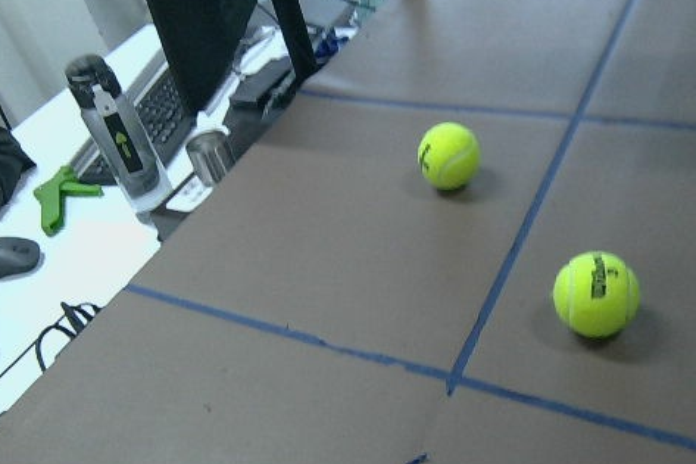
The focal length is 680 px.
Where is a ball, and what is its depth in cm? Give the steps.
Pixel: (596, 295)
Opposite edges: (567, 265), (626, 324)
Span in the image = sqrt((626 - 567)^2 + (324 - 265)^2) = 83 px
True span ≈ 6.7 cm
Distance = focal length * true span / span in the image = 680 * 6.7 / 83 = 54.9 cm
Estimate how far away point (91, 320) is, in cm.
73.3
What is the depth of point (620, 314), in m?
0.55
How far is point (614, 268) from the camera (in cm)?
55.1
